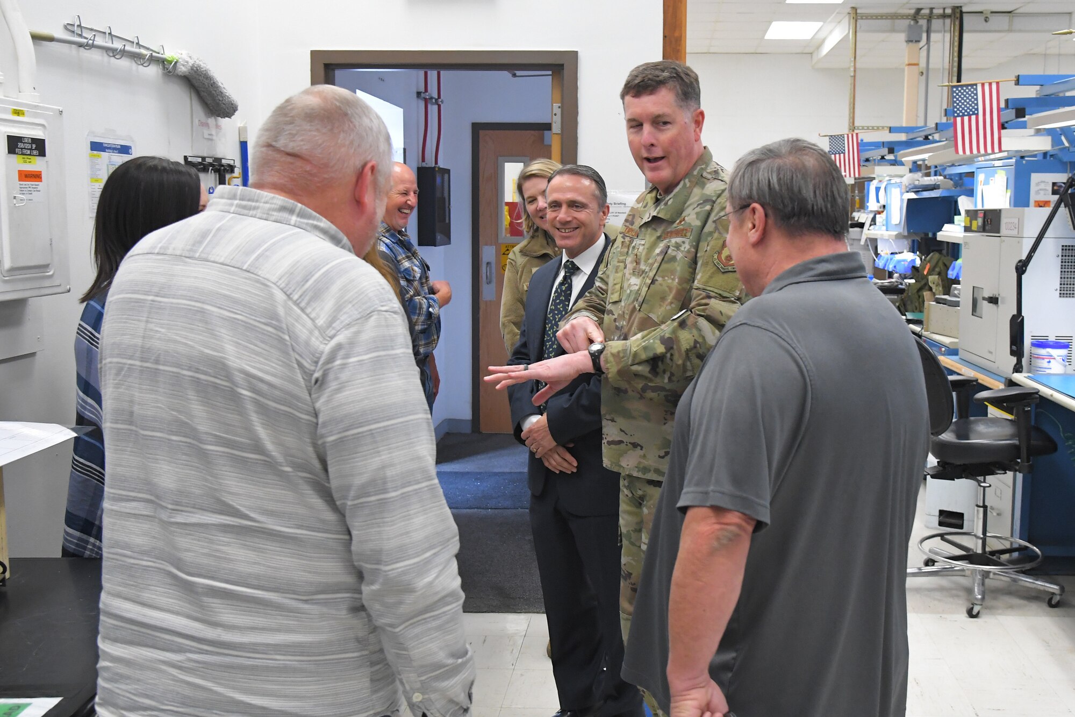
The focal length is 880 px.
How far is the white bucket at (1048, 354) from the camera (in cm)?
366.0
